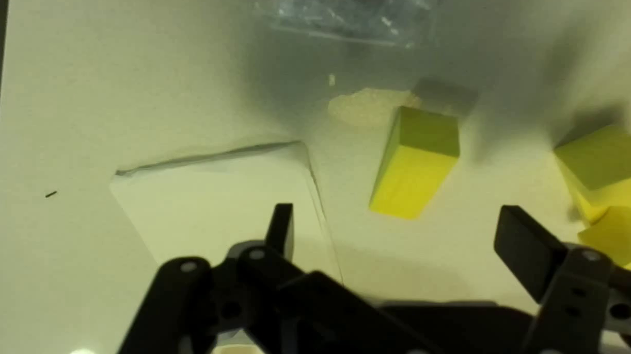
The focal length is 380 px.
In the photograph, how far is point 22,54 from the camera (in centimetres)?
19.2

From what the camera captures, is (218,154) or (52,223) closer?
(218,154)

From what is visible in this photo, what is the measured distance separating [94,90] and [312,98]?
0.371 ft

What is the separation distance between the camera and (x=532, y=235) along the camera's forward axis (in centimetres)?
13.2

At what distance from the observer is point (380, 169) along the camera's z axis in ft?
0.663

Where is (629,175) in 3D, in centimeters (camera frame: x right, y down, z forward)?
(12.7, -0.1, 15.1)

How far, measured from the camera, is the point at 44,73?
19.6 cm

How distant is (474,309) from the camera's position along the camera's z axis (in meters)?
0.094

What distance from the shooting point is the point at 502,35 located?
16.7 centimetres

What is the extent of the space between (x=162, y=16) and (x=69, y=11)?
4.3 centimetres

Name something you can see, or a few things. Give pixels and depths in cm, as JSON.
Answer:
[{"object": "lone yellow block", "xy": [416, 164], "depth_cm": 17.9}, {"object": "napkin", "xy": [223, 200], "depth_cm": 22.7}]

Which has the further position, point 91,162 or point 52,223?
point 52,223

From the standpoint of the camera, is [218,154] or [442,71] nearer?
[442,71]

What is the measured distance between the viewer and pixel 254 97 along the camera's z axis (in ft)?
0.633

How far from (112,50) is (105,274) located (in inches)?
6.60

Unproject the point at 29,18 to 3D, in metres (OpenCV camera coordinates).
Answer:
(-0.135, -0.075, 0.182)

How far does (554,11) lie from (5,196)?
1.046 ft

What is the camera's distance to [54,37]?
185 millimetres
